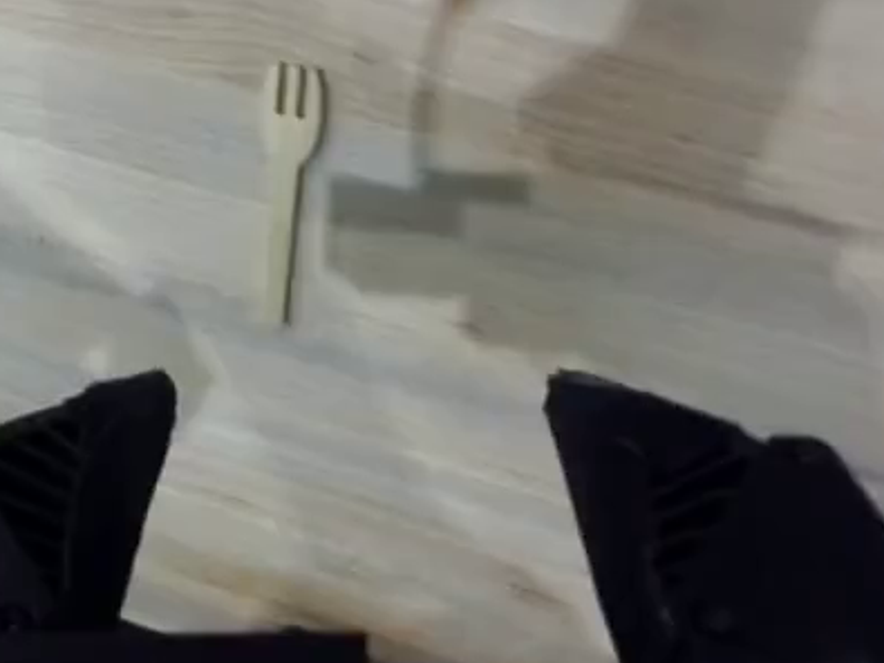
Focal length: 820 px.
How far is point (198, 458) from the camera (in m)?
0.414
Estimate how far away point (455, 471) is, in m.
0.378
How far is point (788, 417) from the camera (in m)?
0.328
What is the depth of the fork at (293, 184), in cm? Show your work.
Physical span: about 9.1 cm
Edges: (293, 66), (293, 283)
Span in pixels = 283 - 66 = 217 px
Distance from the camera = focal length * physical span / span in pixels = 820 * 9.1 / 217 = 34.4 cm
